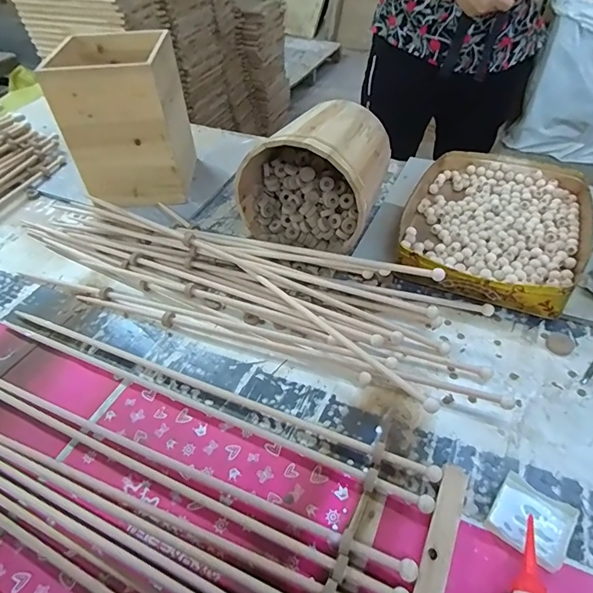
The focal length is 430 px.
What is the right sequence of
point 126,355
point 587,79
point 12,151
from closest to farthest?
point 126,355 → point 12,151 → point 587,79

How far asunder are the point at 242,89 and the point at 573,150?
153.5 cm

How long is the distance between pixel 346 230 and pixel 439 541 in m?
0.48

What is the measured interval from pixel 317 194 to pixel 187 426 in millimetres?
439

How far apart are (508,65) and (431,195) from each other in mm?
354

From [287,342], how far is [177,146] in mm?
479

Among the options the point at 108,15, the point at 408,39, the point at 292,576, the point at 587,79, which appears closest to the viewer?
the point at 292,576

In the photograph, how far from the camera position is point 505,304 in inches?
26.22

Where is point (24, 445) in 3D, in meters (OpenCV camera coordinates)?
(-0.360, 0.198, 0.569)

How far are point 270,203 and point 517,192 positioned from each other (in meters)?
0.48

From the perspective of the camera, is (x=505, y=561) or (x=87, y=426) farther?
(x=87, y=426)

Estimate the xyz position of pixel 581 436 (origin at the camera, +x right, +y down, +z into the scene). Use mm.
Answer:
(356, 175, 536)

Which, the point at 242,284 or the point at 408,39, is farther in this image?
the point at 408,39

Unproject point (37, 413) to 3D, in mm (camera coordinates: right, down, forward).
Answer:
(-364, 164, 603)

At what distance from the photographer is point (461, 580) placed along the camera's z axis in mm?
435

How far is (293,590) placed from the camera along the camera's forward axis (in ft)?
1.41

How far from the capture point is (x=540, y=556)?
451 mm

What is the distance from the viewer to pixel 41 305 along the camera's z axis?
0.74 meters

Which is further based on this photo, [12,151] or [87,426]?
[12,151]

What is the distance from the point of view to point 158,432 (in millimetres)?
570

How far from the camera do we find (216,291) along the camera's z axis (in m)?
0.74

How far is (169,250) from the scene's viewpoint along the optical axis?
2.553ft

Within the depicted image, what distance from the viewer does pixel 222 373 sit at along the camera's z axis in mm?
633
